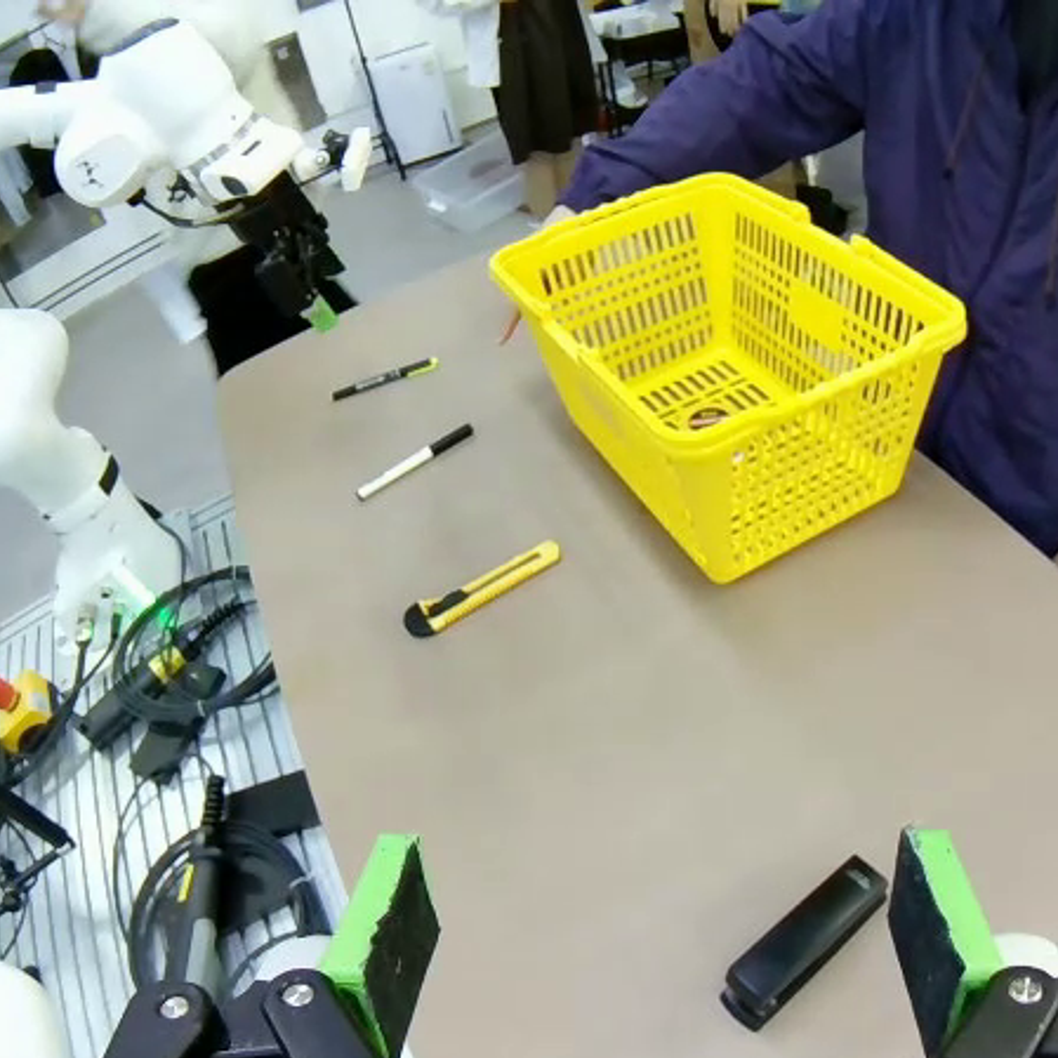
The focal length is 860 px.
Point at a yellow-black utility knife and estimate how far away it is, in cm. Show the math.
Pixel: (481, 592)
Endpoints: (406, 628), (560, 551)
Span in pixels = √((560 - 406)² + (628 - 551)²) = 172 px
Physical span ≈ 14.6 cm
Depth = focal length × physical span / span in pixels = 860 × 14.6 / 172 = 73.0 cm
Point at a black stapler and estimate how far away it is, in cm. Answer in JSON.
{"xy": [804, 941], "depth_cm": 45.6}
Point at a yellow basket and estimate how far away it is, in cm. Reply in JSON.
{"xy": [722, 354], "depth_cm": 86.8}
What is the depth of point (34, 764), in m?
0.820
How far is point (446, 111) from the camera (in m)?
3.610
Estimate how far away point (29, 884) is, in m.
0.666
